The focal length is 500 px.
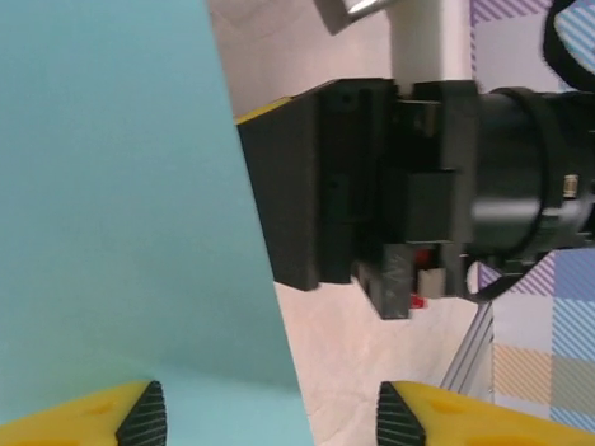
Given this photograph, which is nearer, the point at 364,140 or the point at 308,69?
the point at 364,140

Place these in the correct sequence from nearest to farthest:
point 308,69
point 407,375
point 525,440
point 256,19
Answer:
point 525,440
point 256,19
point 308,69
point 407,375

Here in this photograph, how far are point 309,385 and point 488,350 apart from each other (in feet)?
1.66

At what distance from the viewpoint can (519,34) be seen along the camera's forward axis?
58.2 cm

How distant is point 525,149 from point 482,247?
3.3 centimetres

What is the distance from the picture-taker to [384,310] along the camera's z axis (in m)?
0.14

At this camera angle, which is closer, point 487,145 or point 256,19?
point 487,145

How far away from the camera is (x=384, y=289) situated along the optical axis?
14.1cm

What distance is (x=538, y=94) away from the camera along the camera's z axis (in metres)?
0.16

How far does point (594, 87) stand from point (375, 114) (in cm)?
8.2

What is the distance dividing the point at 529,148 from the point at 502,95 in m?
0.02

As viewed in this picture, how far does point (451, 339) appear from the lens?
21.45 inches

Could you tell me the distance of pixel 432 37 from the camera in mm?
143

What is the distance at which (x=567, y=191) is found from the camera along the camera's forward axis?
0.516 ft

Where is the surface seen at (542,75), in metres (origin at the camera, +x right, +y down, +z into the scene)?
(0.281, -0.170, 0.586)

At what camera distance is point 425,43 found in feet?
0.48

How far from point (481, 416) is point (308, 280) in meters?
0.08

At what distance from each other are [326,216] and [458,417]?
0.279 feet

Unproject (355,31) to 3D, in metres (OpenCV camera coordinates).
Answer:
(0.035, -0.118, 0.308)

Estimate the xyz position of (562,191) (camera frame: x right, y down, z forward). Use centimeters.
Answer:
(8.0, -1.0, 15.5)

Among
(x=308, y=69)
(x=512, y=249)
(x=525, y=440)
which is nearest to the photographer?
(x=525, y=440)

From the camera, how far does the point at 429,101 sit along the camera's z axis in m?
0.14

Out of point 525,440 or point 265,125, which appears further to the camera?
point 265,125
